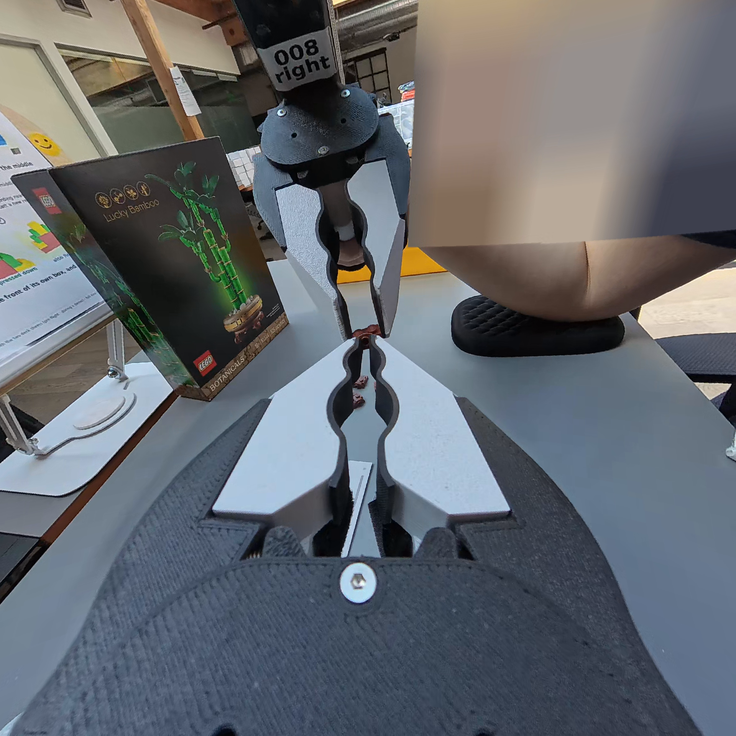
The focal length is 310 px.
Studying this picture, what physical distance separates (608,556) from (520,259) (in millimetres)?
249

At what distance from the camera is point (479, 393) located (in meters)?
0.32

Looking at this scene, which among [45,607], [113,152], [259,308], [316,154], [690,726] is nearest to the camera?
[690,726]

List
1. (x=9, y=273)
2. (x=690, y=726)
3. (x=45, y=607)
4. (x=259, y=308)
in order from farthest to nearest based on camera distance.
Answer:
(x=259, y=308), (x=9, y=273), (x=45, y=607), (x=690, y=726)

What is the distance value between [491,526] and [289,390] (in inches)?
2.64

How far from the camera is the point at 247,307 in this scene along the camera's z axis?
0.43 meters

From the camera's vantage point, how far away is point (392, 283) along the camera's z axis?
0.17 m

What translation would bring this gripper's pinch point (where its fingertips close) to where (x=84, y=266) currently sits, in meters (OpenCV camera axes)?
(-0.278, -0.085, 0.151)

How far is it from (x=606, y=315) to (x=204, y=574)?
410 millimetres

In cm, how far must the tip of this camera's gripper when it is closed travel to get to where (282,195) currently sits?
10.4

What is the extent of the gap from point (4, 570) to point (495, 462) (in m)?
0.43

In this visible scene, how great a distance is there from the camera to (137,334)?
355 mm

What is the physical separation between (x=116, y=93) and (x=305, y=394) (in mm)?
6711

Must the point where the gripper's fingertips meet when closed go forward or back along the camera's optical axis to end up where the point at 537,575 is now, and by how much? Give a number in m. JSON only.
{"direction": "back", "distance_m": 0.099}

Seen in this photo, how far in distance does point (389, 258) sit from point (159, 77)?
5.22 metres

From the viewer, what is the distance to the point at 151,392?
442 mm

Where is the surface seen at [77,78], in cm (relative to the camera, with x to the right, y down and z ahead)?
(-363.3, -361.9, 385.8)

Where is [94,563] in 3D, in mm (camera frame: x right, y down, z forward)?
(-233, 166, 262)

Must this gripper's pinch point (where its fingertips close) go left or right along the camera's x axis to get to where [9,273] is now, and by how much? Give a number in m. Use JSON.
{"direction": "left", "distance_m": 0.344}

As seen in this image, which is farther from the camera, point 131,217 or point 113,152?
point 113,152

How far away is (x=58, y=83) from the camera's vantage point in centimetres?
363.2

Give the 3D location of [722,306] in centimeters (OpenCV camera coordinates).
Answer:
(159.5, -27.5, 139.0)

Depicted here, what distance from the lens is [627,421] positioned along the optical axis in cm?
26.6

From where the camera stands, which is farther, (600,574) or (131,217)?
(131,217)

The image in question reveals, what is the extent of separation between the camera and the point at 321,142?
18.0 cm

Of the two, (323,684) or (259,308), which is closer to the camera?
(323,684)

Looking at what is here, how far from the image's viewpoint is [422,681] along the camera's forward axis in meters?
0.04
